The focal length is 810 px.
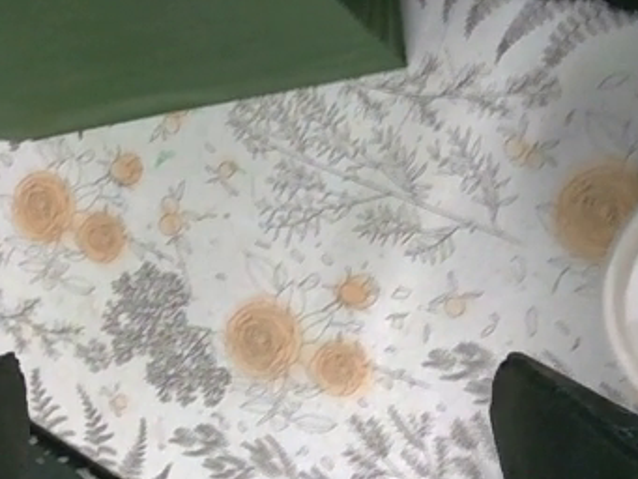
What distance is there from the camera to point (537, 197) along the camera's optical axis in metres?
0.372

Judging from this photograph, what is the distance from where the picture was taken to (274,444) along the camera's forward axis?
1.345 ft

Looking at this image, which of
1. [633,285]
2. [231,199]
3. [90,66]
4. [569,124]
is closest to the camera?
[633,285]

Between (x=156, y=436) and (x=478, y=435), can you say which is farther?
(x=156, y=436)

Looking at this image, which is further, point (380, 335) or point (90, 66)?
point (380, 335)

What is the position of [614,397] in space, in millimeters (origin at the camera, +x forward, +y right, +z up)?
(367, 131, -71)

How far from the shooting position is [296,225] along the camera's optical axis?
15.89 inches

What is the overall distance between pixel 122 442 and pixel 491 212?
0.231 m

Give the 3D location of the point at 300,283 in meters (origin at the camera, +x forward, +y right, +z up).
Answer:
(0.404, -0.010, -0.022)

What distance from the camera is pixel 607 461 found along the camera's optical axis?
0.331 ft

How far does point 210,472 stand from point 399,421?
10.6cm

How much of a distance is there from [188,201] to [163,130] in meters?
0.040

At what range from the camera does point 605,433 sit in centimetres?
10.4

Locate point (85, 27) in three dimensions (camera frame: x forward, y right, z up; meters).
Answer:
(0.250, -0.073, 0.066)

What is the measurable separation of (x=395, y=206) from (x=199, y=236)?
103 millimetres

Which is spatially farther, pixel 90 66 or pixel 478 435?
pixel 478 435

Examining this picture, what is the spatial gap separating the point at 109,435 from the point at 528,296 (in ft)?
0.768

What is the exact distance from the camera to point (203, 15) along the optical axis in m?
0.260

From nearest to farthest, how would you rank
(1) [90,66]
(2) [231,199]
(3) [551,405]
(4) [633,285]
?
(3) [551,405]
(4) [633,285]
(1) [90,66]
(2) [231,199]

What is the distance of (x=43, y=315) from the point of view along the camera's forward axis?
0.445m

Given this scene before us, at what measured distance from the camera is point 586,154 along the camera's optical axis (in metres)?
0.366

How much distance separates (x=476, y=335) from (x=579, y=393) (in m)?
0.265

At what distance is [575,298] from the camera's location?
0.369 meters
